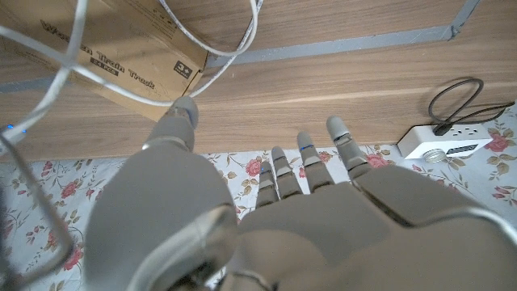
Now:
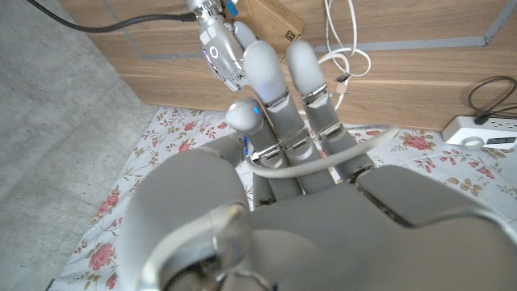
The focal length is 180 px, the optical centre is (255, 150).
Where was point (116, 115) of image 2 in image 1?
out of view
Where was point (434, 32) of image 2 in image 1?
[387, 23]
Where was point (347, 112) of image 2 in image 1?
[288, 138]
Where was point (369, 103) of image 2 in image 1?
[313, 125]
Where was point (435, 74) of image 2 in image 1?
[390, 82]
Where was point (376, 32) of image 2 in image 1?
[305, 28]
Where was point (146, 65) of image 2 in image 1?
out of view
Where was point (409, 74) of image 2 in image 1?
[357, 85]
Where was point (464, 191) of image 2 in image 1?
hidden
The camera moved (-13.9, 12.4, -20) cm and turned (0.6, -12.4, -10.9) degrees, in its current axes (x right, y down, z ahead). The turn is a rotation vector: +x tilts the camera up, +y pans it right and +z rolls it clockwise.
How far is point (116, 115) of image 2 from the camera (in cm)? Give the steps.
Match in image 1: out of view, so can't triangulate
Depth by eye ≈ 87.5 cm
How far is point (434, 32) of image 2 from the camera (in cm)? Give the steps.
Match in image 1: (387, 23)
Lens distortion: small, but non-square pixels can throw off triangulation
Depth by eye ≈ 40.7 cm
